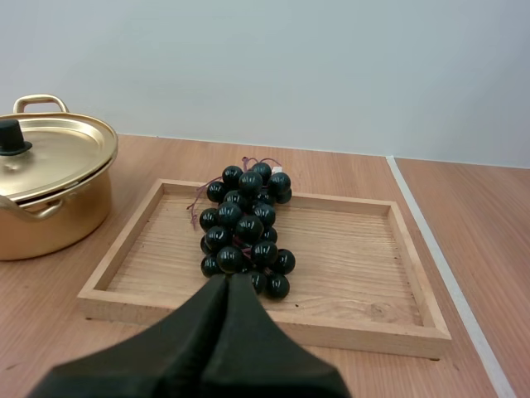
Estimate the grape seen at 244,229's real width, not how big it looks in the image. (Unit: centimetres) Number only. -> 2.0
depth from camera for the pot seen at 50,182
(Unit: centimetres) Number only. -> 25.5
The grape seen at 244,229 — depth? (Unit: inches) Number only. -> 9.8
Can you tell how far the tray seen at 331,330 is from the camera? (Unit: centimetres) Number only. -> 22.1
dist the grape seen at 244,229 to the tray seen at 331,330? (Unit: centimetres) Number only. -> 9.5
